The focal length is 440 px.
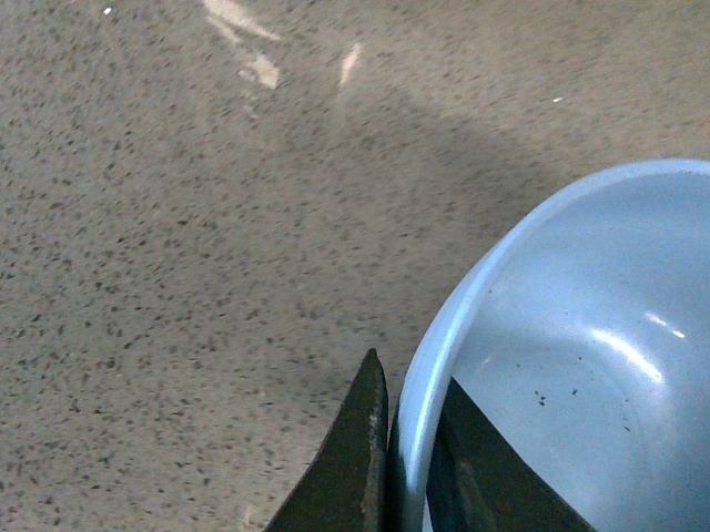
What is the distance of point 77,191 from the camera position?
0.541 feet

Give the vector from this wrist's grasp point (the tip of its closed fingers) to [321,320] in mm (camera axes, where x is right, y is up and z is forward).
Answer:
(-22, 3, 68)

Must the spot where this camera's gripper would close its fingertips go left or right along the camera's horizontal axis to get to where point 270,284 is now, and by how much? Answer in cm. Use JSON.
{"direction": "left", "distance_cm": 4.1}

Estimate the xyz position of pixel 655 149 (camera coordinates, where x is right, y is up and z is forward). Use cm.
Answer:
(15.3, 6.3, 22.3)

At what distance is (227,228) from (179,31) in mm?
94

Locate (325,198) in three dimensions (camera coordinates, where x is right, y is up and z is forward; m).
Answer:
(-0.012, 0.030, 0.182)

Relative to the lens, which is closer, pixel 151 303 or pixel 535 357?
pixel 535 357

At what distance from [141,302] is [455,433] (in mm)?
129

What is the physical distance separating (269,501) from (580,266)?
4.96 inches

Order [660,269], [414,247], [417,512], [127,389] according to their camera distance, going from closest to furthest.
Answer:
[417,512] → [660,269] → [127,389] → [414,247]

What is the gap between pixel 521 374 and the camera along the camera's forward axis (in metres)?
0.130

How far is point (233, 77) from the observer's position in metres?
0.189

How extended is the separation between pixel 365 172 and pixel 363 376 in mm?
121

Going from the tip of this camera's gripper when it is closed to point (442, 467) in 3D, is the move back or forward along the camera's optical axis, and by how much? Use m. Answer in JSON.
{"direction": "back", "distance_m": 0.032}

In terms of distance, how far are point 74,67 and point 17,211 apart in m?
0.064

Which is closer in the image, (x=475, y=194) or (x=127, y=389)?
(x=127, y=389)

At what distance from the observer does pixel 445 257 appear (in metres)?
0.186

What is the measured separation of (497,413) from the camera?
0.127 metres

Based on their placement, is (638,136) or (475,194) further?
(638,136)

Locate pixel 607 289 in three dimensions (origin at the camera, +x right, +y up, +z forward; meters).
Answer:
(0.075, -0.005, 0.130)

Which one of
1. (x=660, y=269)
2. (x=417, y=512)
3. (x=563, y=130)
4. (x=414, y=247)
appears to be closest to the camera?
(x=417, y=512)

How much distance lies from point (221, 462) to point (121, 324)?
60 mm

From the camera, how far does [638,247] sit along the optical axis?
121 millimetres

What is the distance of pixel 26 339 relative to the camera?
0.490ft

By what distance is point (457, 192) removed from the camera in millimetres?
195

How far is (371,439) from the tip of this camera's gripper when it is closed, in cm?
3.3

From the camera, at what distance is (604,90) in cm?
22.7
